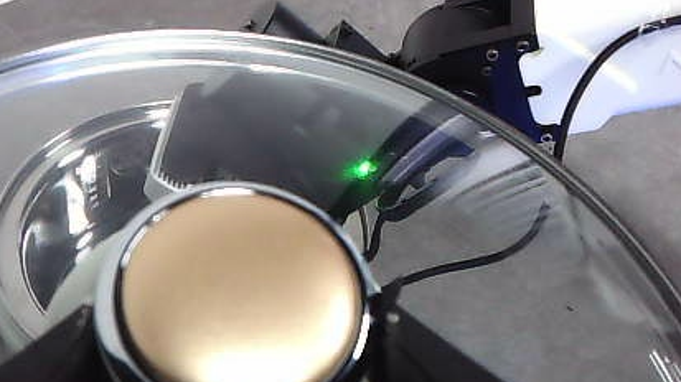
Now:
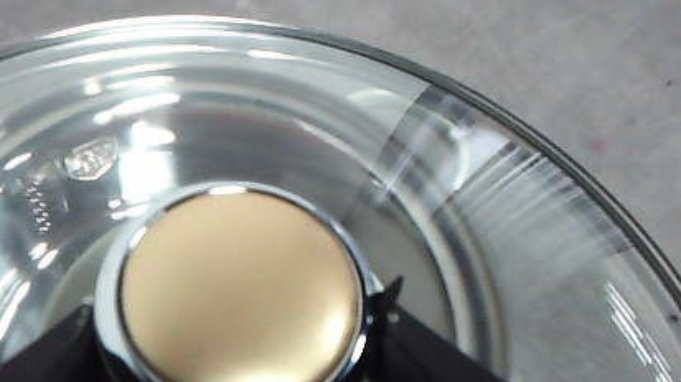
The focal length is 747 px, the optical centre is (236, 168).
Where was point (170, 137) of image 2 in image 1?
[177, 96]
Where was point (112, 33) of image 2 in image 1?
[151, 45]
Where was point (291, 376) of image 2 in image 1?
moved
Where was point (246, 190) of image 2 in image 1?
moved
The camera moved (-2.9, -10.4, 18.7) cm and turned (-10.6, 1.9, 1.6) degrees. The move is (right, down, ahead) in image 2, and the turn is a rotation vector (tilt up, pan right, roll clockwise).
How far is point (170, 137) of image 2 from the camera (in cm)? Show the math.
Same point in image 1: (177, 96)
Lens distortion: small
Without the rotation = (177, 96) rotated by (10.6, -1.9, -1.6) degrees = (145, -46)
Parallax in y = -46 − 137 = -183 px
Pixels from centre = -46 − 168 = -214 px
Depth = (focal length × move down − pixels from centre × move ahead) ÷ parallax = (747 × (-10.4) − (-214) × 18.7) ÷ (-183) = (-7768.8 − (-4001.8)) ÷ (-183) = -3767 ÷ (-183) = 20.6 cm
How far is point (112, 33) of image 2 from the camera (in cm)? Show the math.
Same point in image 1: (151, 45)
Lens distortion: small
Without the rotation = (151, 45) rotated by (10.6, -1.9, -1.6) degrees = (115, -101)
Parallax in y = -101 − 33 = -134 px
Pixels from centre = -101 − 168 = -269 px
Depth = (focal length × move down − pixels from centre × move ahead) ÷ parallax = (747 × (-10.4) − (-269) × 18.7) ÷ (-134) = (-7768.8 − (-5030.3)) ÷ (-134) = -2738.5 ÷ (-134) = 20.4 cm
